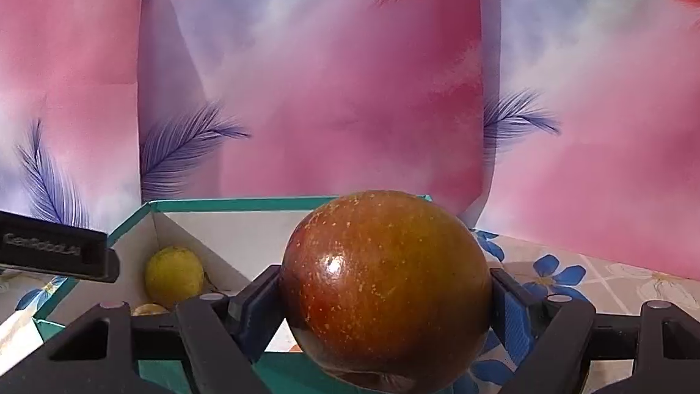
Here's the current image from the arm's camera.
the large red-yellow apple located at 383,276 grip opening	5.6 cm
nearer item, the yellow-green fruit located at 172,273 vs the large red-yellow apple located at 383,276	The large red-yellow apple
estimated depth of the teal box located at 237,237	43.5 cm
